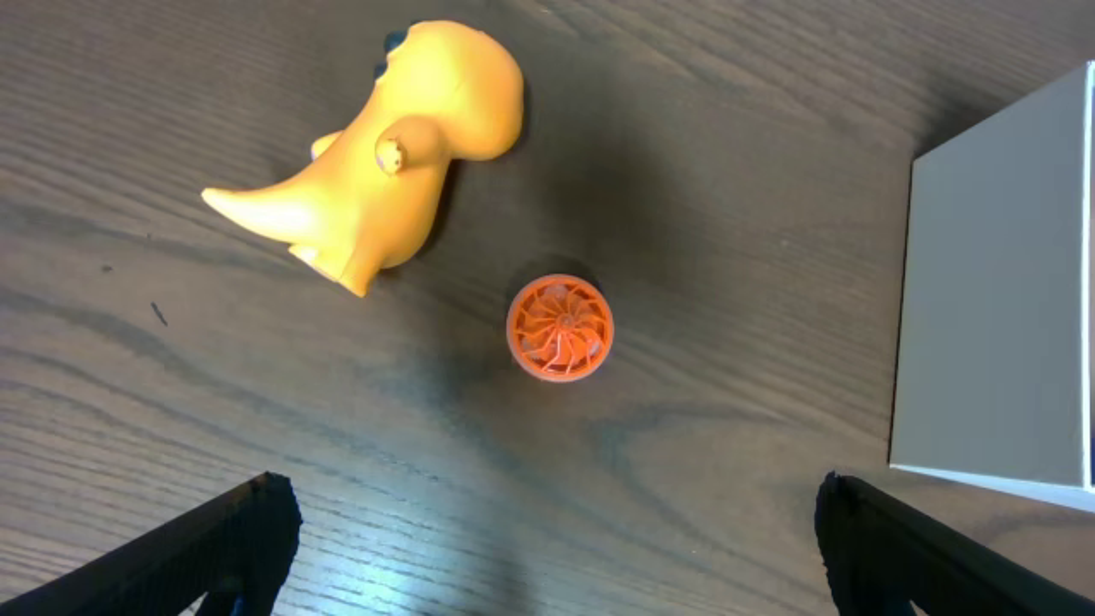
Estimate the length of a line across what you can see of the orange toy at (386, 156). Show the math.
Actual size ~ 13.1 cm
Endpoints: (286, 241), (509, 54)
Size in pixels = sqrt((509 - 286)**2 + (241 - 54)**2) = 291 px
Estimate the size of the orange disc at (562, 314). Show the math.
Actual size ~ 5.1 cm
Endpoints: (551, 381), (569, 276)
Size in pixels = sqrt((569 - 551)**2 + (381 - 276)**2) = 107 px
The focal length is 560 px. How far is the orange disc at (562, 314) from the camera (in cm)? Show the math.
Depth = focal length * actual size / size in pixels = 560 * 5.1 / 107 = 26.7 cm
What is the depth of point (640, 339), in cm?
29.4
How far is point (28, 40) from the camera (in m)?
0.28
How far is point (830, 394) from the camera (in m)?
0.30
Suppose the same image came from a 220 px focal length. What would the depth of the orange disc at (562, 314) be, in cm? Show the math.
Depth = focal length * actual size / size in pixels = 220 * 5.1 / 107 = 10.5 cm
